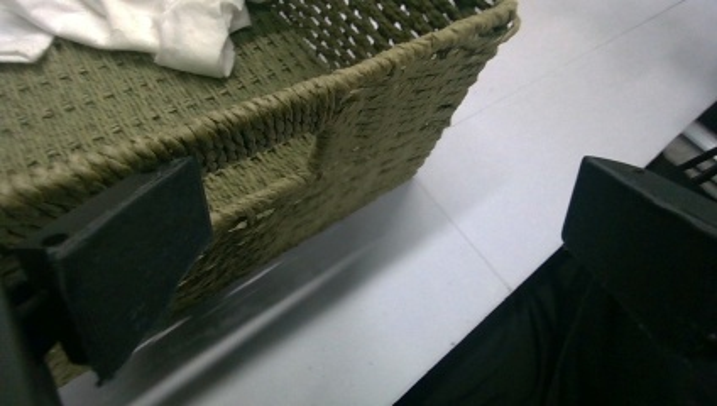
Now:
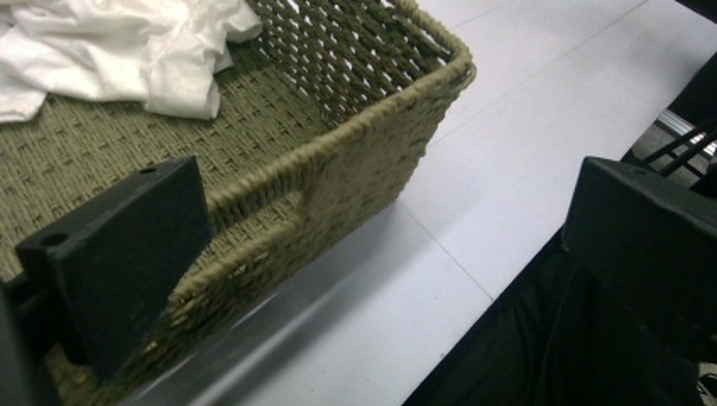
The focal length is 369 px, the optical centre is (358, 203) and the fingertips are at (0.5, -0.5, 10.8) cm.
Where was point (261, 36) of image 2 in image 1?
out of view
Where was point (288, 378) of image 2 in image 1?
[285, 352]
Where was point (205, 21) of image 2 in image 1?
out of view
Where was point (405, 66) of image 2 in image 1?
[437, 21]
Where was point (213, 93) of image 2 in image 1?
[228, 51]
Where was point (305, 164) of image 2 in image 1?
[322, 96]
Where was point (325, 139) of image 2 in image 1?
[347, 72]
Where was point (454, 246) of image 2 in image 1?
[472, 230]
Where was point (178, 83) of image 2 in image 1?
[192, 35]
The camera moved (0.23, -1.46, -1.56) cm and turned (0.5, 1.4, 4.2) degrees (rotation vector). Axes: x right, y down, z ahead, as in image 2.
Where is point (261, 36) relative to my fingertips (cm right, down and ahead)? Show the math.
Match in image 1: out of view, so can't triangulate
Depth ≈ 28.1 cm
Right of the camera = (x - centre x) × depth / focal length = (261 - 358) × 28.1 / 369 = -7.4 cm
Down from the camera = (y - centre y) × depth / focal length = (36 - 203) × 28.1 / 369 = -12.7 cm
From the fingertips = (right, down, depth) - fingertips = (-7.4, -12.7, 28.1) - (0.5, -0.5, 10.8) = (-7.9, -12.2, 17.3) cm
Is that point where the fingertips would close? no
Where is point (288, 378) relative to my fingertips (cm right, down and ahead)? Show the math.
Match in image 1: (285, 352)
Lens distortion: small
With the camera's turn undone = (285, 352) rotated by (-0.5, -1.4, -4.2) degrees = (287, 362)
Disparity in y = 362 - 378 = -16 px
Pixels from centre = 362 - 203 = 159 px
Depth = (focal length × move down - pixels from centre × move ahead) / disparity = (369 × (-1.46) - 159 × (-1.56)) / (-16) = (-538.74 - (-248.04)) / (-16) = -290.7 / (-16) = 18.2 cm
Right of the camera = (x - centre x) × depth / focal length = (288 - 358) × 18.2 / 369 = -3.5 cm
Down from the camera = (y - centre y) × depth / focal length = (378 - 203) × 18.2 / 369 = 8.6 cm
From the fingertips = (right, down, depth) - fingertips = (-3.5, 8.6, 18.2) - (0.5, -0.5, 10.8) = (-4.0, 9.1, 7.4) cm
Is that point where the fingertips would close? no
